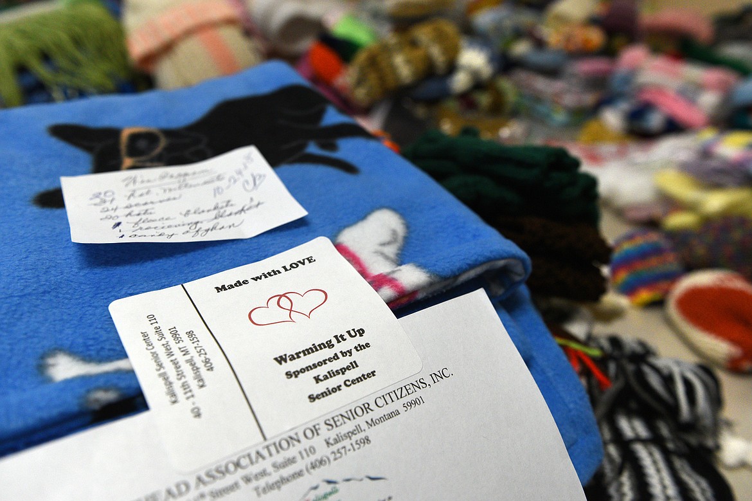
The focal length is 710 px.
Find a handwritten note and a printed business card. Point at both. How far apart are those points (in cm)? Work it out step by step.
Handwritten note: pixel (180, 202), depth: about 33.6 cm
Printed business card: pixel (261, 350), depth: about 25.3 cm
Difference across the image: about 7.8 cm
Depth difference = 33.6 - 25.3 = 8.3 cm
Straight-line distance = sqrt(difference across the image^2 + depth difference^2) = sqrt(7.8^2 + 8.3^2) = 11.4 cm
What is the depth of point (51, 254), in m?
0.29
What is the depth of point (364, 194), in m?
0.35
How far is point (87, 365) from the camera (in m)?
0.24
